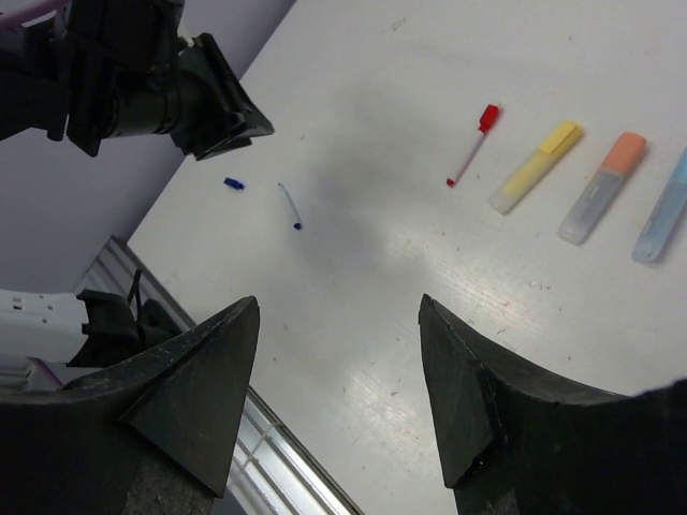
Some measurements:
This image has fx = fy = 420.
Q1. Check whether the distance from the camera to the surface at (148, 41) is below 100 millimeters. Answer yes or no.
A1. No.

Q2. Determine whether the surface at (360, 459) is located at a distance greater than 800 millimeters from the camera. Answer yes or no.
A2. No.

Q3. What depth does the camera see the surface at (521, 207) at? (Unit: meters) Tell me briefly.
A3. The depth of the surface at (521, 207) is 0.442 meters.

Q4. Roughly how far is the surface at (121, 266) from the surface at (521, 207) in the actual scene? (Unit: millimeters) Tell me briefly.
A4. The surface at (521, 207) lies at a distance from the surface at (121, 266) of about 646 millimeters.

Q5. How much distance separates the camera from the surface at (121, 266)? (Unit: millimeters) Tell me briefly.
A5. From where the picture was taken, the surface at (121, 266) is about 726 millimeters away.

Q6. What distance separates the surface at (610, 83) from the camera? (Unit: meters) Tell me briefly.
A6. The distance between the lens and the surface at (610, 83) is 0.442 meters.

